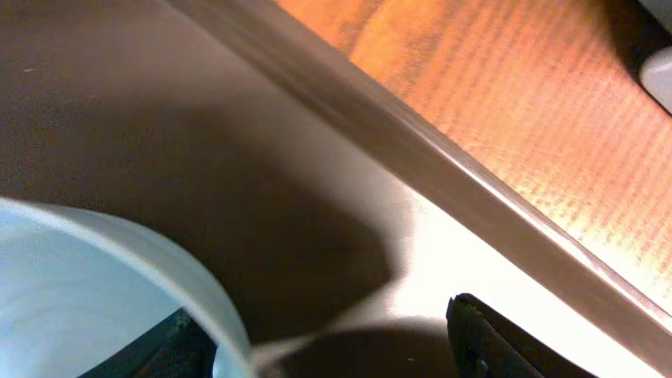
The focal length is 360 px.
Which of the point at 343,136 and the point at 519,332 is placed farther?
the point at 343,136

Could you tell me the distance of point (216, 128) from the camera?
10.1 cm

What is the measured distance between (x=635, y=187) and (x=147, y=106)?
16.1cm

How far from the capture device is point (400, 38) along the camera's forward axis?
0.107m

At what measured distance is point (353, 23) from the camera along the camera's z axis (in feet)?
0.344

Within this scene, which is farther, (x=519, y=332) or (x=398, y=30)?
(x=398, y=30)

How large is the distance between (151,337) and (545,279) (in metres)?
0.119

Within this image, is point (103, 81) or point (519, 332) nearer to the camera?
point (519, 332)

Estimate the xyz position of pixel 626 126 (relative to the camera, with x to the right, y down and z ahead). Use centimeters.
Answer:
(10.0, -2.1, 12.2)

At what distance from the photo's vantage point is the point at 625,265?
5.02 inches

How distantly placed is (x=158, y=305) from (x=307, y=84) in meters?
0.077

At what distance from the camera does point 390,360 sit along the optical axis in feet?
0.379

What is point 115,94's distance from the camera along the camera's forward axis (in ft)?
0.316

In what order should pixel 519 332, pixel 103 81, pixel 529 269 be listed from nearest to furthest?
pixel 519 332
pixel 103 81
pixel 529 269

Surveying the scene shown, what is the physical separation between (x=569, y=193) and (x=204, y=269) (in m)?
0.121

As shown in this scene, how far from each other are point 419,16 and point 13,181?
0.123 meters

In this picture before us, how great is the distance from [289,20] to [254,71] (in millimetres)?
18

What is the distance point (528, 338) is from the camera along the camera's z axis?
6.8 cm

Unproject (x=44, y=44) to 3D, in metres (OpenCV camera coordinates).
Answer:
(-0.077, -0.038, 0.093)

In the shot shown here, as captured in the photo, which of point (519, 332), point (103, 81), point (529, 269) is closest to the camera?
point (519, 332)

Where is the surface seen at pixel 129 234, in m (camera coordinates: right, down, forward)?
(-0.054, 0.012, 0.094)

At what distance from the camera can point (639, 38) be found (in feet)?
0.391

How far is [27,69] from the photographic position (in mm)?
93
